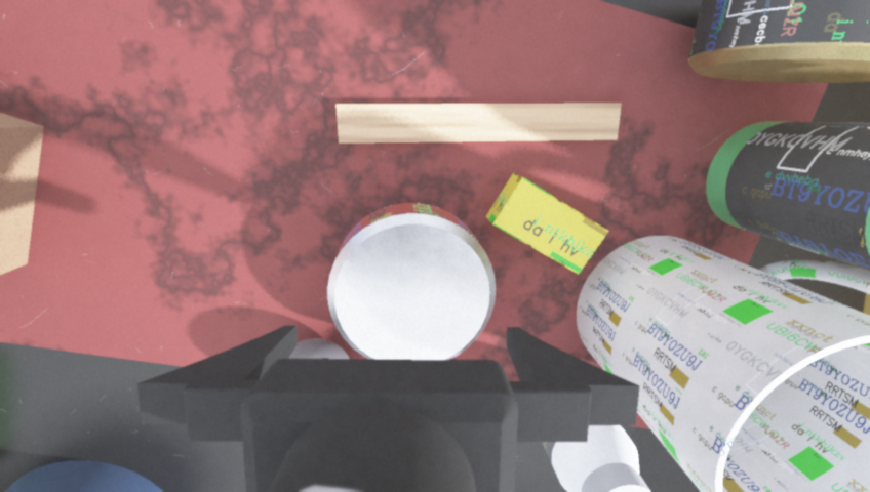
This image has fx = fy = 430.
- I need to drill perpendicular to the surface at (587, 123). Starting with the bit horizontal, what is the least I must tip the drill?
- 90 deg
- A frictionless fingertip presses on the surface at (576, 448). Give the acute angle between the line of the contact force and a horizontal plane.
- 25 deg
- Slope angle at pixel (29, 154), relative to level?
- 90 deg
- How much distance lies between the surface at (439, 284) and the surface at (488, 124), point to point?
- 8.6cm
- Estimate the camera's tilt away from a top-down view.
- 18 deg
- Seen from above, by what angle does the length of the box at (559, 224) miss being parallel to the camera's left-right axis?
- 31 deg
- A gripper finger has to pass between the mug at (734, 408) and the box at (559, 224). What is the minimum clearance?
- 1.7cm
